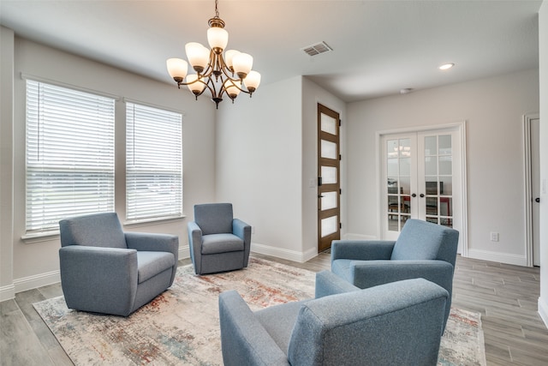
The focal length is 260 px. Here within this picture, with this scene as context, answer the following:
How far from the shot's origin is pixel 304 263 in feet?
12.0

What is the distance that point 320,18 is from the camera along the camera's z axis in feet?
7.93

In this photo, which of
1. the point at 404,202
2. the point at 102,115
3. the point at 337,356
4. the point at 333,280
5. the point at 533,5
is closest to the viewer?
the point at 337,356

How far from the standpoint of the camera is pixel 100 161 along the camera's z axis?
3316mm

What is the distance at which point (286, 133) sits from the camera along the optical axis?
387cm

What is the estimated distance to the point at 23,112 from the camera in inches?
108

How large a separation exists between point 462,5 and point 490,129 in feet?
7.56

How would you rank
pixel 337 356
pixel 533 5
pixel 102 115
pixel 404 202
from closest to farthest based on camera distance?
pixel 337 356 → pixel 533 5 → pixel 102 115 → pixel 404 202

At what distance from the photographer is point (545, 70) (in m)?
2.16

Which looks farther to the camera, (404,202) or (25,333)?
(404,202)

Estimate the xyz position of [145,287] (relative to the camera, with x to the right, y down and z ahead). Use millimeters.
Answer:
(-1178, 961, 2367)

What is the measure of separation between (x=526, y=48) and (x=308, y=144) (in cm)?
270

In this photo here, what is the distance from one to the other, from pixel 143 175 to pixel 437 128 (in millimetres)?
4674

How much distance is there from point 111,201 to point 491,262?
211 inches

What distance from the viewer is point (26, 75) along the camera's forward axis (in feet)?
9.05

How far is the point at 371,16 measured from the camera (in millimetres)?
2385

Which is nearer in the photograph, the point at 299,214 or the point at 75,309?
the point at 75,309

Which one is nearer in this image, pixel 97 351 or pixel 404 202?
pixel 97 351

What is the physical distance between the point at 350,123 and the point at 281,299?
3.72 meters

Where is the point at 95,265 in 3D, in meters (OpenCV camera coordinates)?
(-1.53, 0.71, 2.21)

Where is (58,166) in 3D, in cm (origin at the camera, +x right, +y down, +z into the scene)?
(-248, -19, 296)

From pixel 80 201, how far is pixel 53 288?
992 mm

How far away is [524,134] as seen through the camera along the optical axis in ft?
11.5
